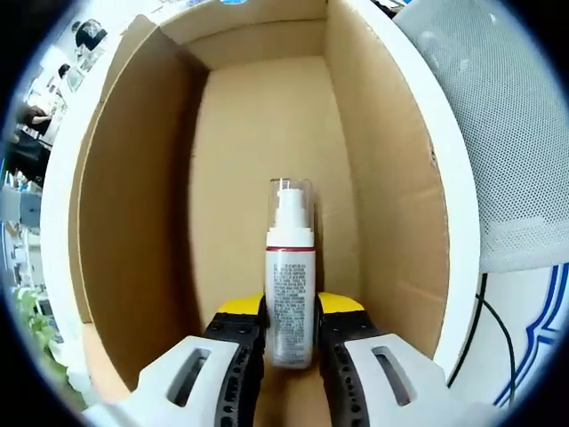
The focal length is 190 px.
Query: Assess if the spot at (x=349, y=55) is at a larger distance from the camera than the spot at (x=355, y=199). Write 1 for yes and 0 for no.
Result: 0
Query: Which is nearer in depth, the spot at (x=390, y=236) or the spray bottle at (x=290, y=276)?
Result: It looks like the spot at (x=390, y=236) is nearer.
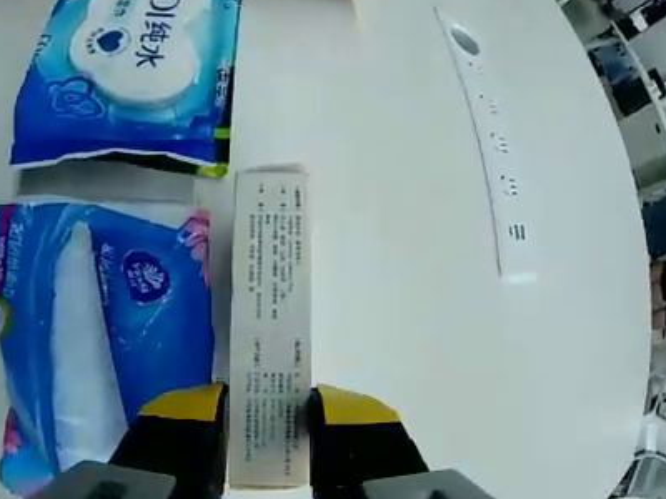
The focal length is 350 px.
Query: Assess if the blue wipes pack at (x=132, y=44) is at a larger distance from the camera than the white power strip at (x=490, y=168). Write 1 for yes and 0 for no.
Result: 0
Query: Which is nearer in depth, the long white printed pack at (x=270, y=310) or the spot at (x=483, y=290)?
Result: It looks like the long white printed pack at (x=270, y=310) is nearer.
